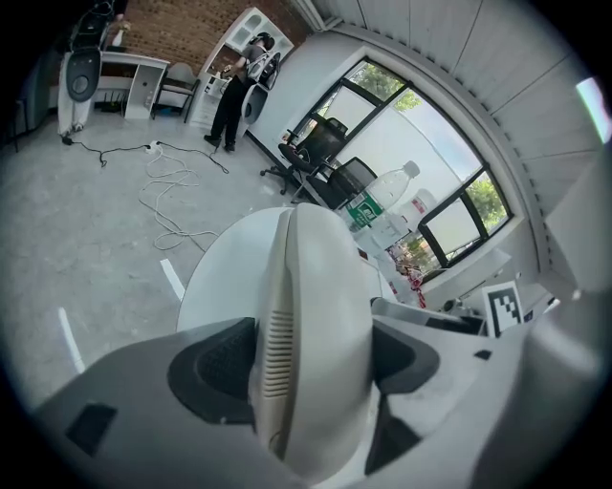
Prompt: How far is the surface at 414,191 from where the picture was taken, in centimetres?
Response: 177.0

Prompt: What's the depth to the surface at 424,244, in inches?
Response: 73.0

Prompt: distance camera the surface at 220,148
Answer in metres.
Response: 1.492

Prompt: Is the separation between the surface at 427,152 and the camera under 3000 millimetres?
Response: Yes.

